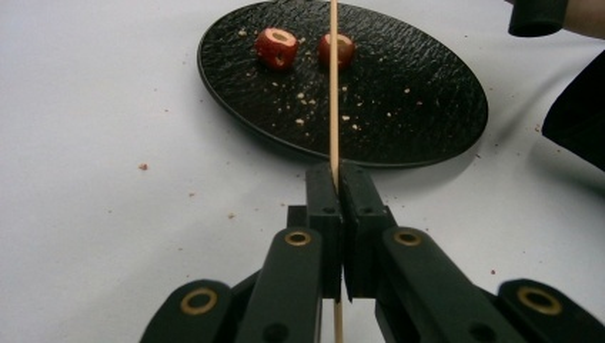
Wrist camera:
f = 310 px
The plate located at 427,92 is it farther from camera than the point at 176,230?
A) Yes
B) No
A
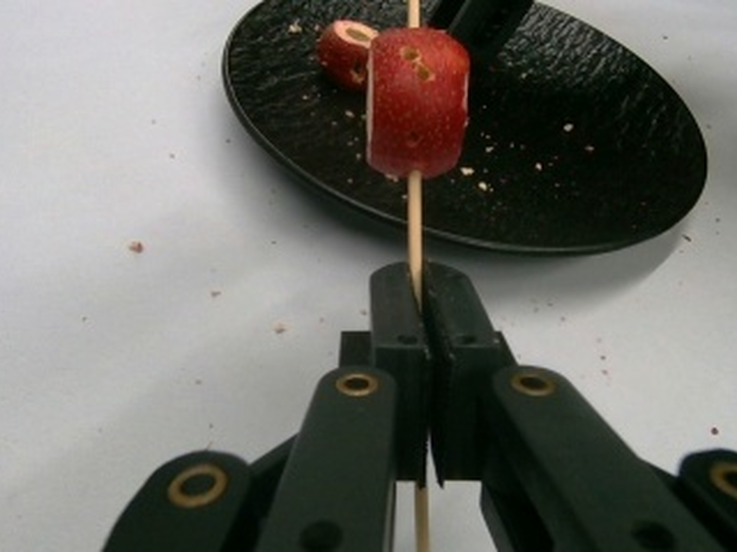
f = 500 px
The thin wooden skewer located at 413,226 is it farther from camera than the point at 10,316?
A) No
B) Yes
A
